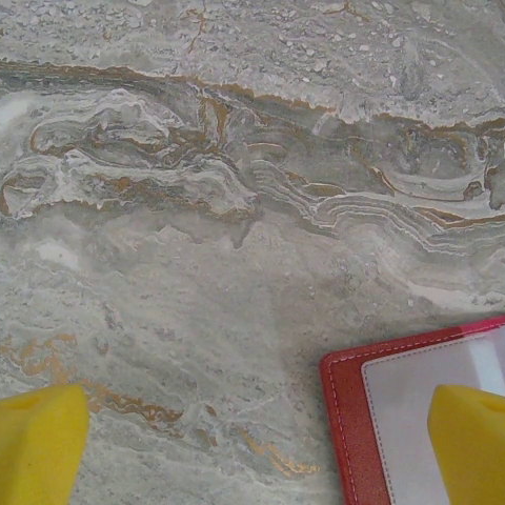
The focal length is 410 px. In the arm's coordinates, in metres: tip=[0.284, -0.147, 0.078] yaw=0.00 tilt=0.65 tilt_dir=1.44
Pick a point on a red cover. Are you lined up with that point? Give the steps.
Red cover: at (358, 457)
Where the gripper would land, going straight down: (241, 378)
Offset right in the picture ≈ 0.044 m
Offset up in the picture ≈ -0.028 m
Picture right, in the arm's axes = (cos(yaw), sin(yaw)) = (cos(0.00), sin(0.00)) = (1.000, 0.000)
Picture up, in the arm's axes = (-sin(yaw), cos(yaw)) = (0.000, 1.000)
Move = offset right × picture right + offset up × picture up = 0.044 × (1.000, 0.000) + (-0.028) × (0.000, 1.000) = (0.044, -0.028) m
Target = tip + move = (0.284, -0.147) + (0.044, -0.028) = (0.328, -0.175) m
Length of the move = √(0.044² + (-0.028)²) = 0.052 m
Lined up (within 0.02 m)? 0.052 ≥ 0.02, so no
